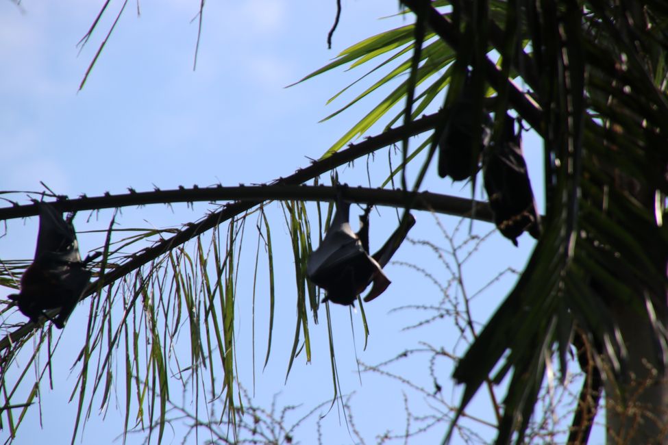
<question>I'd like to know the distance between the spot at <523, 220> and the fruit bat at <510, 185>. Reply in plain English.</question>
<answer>The distance separating the spot at <523, 220> and the fruit bat at <510, 185> is roughly 0.08 m.</answer>
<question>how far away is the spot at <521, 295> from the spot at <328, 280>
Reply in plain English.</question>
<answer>Measured in 3D, the distance from the spot at <328, 280> to the spot at <521, 295> is 1.00 m.</answer>
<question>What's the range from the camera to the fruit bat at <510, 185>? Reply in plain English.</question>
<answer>The camera is separated from the fruit bat at <510, 185> by 2.36 m.</answer>
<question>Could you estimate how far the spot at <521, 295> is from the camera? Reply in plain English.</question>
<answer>From the lens, the spot at <521, 295> is about 1.74 m away.</answer>
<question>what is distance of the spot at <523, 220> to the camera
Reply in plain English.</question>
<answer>Seen from the camera, the spot at <523, 220> lies at a depth of 2.37 m.</answer>
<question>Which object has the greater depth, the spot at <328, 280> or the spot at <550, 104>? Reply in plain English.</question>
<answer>Measured from the camera, the farther of the spot at <328, 280> and the spot at <550, 104> is the spot at <328, 280>.</answer>
